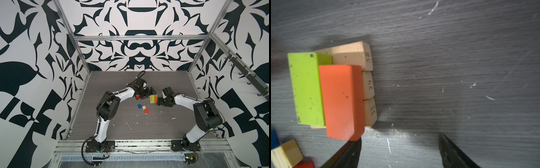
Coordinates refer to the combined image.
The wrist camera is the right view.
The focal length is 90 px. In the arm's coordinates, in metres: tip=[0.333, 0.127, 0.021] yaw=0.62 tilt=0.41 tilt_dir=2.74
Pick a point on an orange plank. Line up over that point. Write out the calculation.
Orange plank: pixel (341, 100)
Going straight down, the gripper lands at: (401, 132)
Gap right in the picture ≈ -0.043 m
Gap up in the picture ≈ 0.041 m
Picture right, in the arm's axes = (cos(yaw), sin(yaw)) = (cos(0.62), sin(0.62)) = (0.814, 0.581)
Picture up, in the arm's axes = (-sin(yaw), cos(yaw)) = (-0.581, 0.814)
Move = gap right × picture right + gap up × picture up = -0.043 × (0.814, 0.581) + 0.041 × (-0.581, 0.814) = (-0.059, 0.008) m
Goal = tip + move = (0.333, 0.127) + (-0.059, 0.008) = (0.274, 0.135) m
Length of the move = √((-0.059)² + 0.008²) = 0.060 m
Already lined up (within 0.02 m)? 0.060 ≥ 0.02, so no
